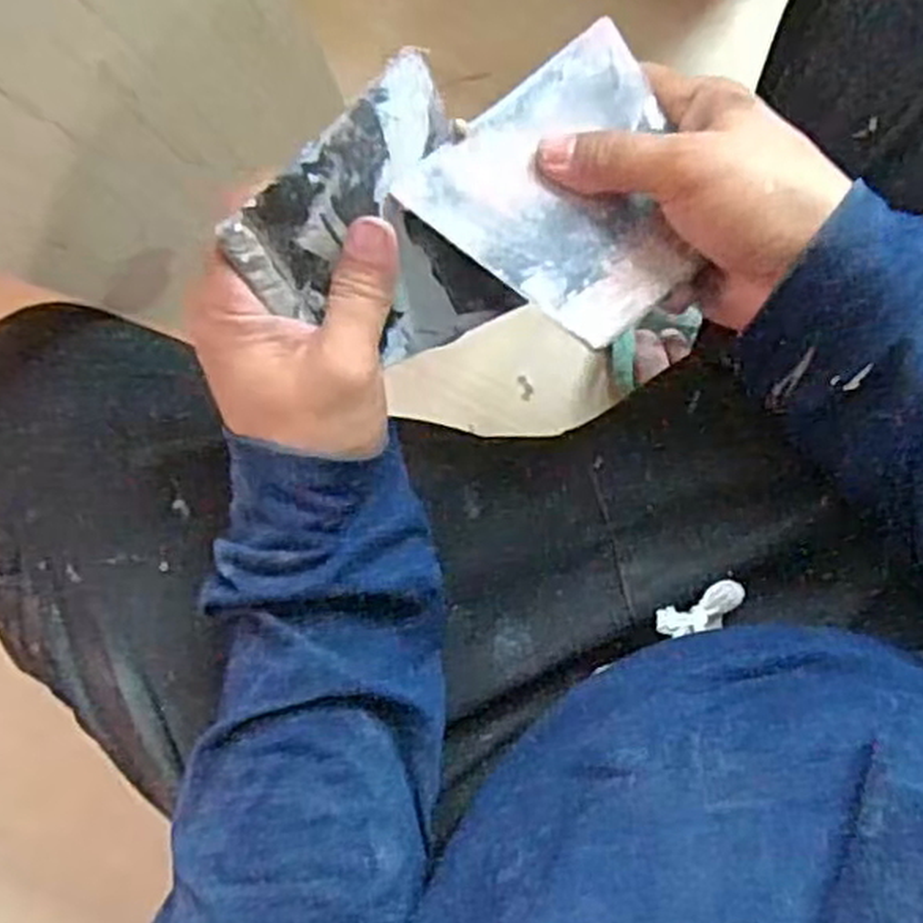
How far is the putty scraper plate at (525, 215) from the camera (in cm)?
37.4
